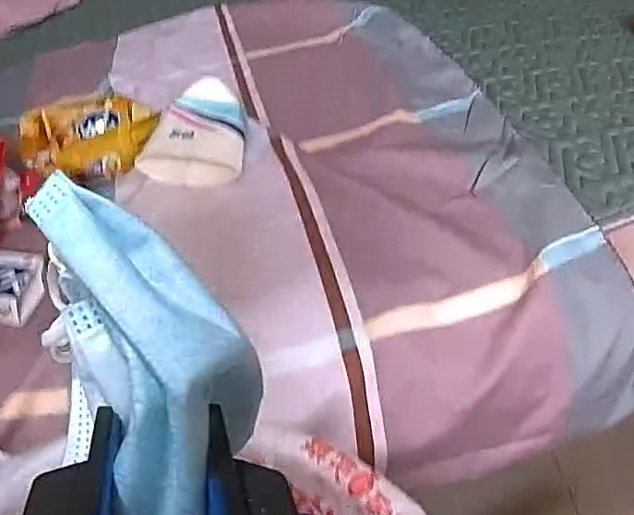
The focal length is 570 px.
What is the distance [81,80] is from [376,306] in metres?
0.489

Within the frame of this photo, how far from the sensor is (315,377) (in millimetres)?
318

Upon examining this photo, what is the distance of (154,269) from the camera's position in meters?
0.118

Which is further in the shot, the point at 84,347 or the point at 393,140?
the point at 393,140

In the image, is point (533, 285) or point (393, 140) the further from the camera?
point (393, 140)

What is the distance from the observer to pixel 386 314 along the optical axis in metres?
0.342

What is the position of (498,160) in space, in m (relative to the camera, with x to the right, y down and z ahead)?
(0.144, -0.074, 0.424)

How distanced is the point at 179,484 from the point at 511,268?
0.303 m

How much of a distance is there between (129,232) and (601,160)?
0.440 m

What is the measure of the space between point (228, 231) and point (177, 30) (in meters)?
0.427

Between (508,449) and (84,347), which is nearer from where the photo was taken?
(84,347)

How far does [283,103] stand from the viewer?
531mm

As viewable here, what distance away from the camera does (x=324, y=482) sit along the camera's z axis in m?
0.207

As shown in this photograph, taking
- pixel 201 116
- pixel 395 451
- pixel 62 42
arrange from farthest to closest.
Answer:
pixel 62 42, pixel 201 116, pixel 395 451

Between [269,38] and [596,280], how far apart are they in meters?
0.470

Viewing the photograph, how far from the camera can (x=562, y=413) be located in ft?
1.113

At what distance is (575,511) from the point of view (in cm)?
57.4

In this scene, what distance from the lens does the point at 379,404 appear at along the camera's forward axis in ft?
1.029

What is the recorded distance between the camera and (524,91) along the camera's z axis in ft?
1.726

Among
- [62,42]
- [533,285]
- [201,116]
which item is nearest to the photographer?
[533,285]

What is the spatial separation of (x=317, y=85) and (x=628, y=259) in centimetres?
33.4

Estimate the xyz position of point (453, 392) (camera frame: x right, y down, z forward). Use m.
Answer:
(0.082, 0.076, 0.319)

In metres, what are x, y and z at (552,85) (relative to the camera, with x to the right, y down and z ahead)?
(0.250, -0.172, 0.532)
